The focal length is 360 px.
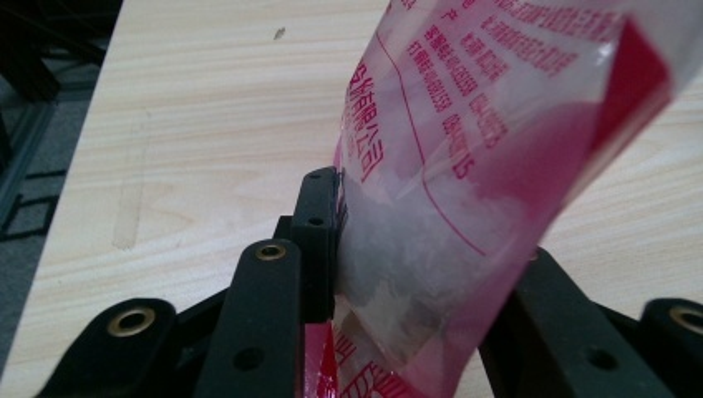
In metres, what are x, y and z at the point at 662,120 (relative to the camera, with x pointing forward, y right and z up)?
(0.205, 0.178, 0.045)

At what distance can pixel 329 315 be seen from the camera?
3.31 inches

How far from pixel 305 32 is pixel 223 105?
0.09m

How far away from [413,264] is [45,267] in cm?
15.9

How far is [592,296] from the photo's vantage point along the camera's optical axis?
0.14 meters

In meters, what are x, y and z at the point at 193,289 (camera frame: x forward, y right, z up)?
(0.140, -0.062, -0.035)

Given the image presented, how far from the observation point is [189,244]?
152 mm

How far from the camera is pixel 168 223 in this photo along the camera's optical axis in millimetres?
158

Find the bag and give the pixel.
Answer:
(463,166)

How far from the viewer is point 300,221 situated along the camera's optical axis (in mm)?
82

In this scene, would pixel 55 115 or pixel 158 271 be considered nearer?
pixel 158 271

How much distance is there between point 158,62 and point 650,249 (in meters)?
0.28

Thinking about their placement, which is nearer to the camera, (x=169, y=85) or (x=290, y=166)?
(x=290, y=166)

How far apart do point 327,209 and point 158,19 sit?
0.25 m

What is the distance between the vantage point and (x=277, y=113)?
0.654ft

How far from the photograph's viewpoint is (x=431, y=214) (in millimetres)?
64

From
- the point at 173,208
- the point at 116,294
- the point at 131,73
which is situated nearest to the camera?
the point at 116,294

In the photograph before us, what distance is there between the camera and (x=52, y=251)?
0.15 meters
